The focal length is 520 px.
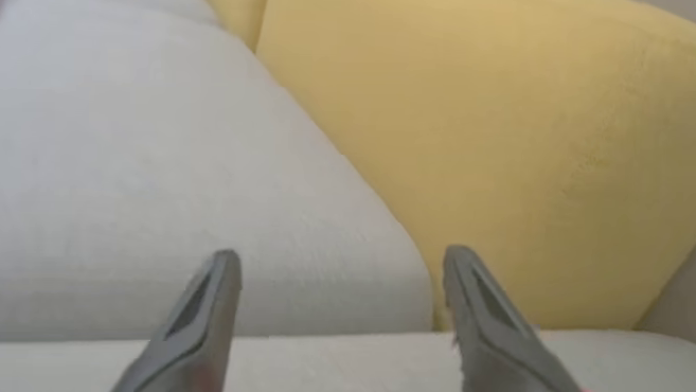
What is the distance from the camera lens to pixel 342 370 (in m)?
0.365

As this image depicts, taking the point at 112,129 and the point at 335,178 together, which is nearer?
the point at 112,129

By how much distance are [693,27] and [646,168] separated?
0.172 m

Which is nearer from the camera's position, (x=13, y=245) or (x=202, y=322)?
(x=202, y=322)

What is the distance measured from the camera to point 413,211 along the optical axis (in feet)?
2.425

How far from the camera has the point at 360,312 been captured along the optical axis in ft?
1.783

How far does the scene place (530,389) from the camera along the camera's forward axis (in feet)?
0.238

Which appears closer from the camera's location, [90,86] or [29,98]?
[29,98]

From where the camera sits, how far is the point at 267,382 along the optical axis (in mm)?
331

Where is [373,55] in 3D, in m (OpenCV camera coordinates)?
(0.043, -0.236, 0.886)

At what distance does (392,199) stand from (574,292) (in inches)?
11.26

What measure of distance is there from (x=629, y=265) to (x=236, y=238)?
1.535 feet

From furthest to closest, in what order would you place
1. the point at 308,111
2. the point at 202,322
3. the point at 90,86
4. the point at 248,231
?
1. the point at 308,111
2. the point at 90,86
3. the point at 248,231
4. the point at 202,322

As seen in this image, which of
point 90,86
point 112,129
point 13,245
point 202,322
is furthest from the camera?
point 90,86

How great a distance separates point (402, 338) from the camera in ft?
1.466

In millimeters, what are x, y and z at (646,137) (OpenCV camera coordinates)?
(303, -59, 530)

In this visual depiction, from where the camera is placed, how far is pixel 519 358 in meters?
0.077

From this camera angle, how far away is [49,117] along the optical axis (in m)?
0.586

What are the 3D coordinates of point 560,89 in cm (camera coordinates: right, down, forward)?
(22.5, -11.2, 55.7)

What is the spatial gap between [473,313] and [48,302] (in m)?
0.413

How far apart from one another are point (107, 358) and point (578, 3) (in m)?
0.599

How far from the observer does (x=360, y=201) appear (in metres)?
0.673

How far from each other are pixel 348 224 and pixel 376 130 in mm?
289
